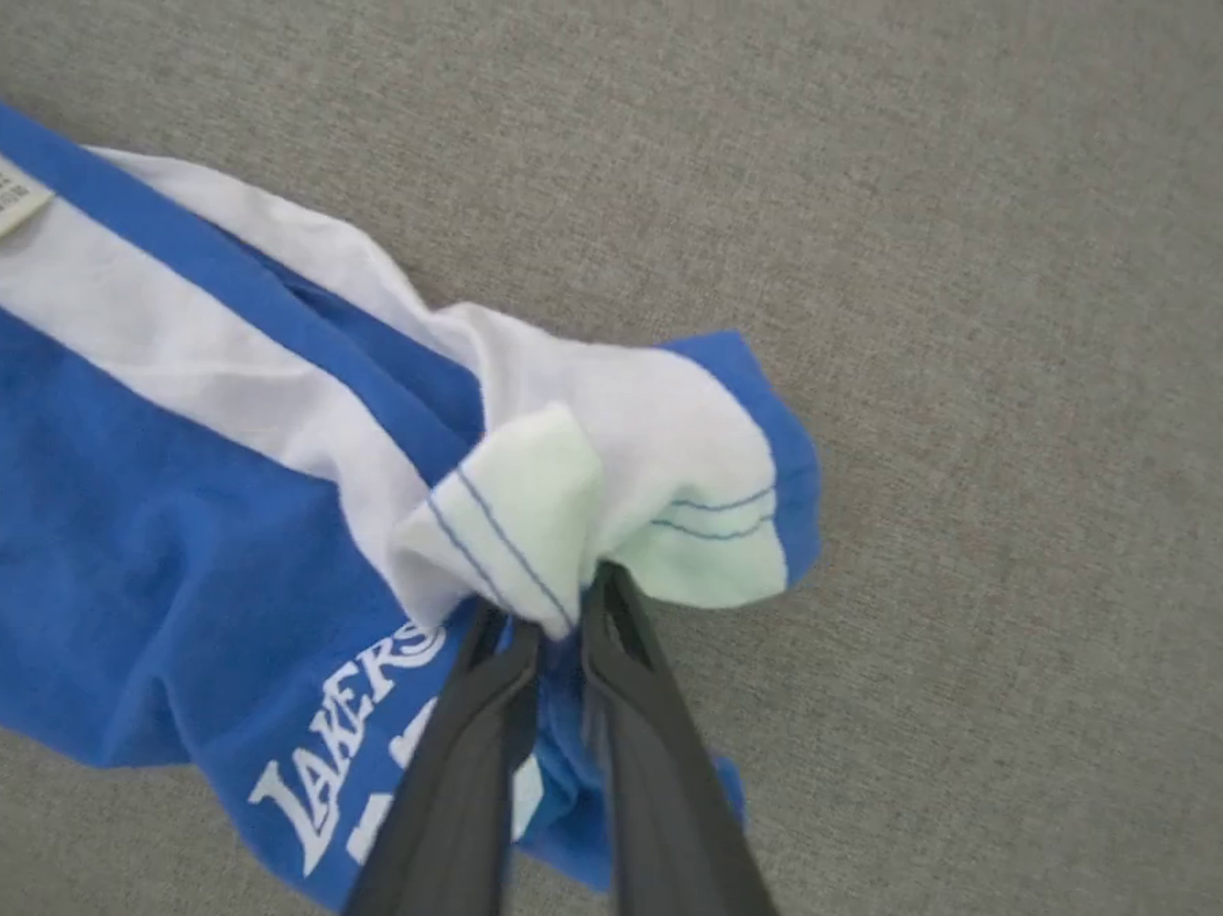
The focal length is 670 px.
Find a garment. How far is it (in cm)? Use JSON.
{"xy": [152, 474], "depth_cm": 14.5}
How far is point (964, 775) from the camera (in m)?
0.164
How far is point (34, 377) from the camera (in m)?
0.147
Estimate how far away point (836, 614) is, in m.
0.166
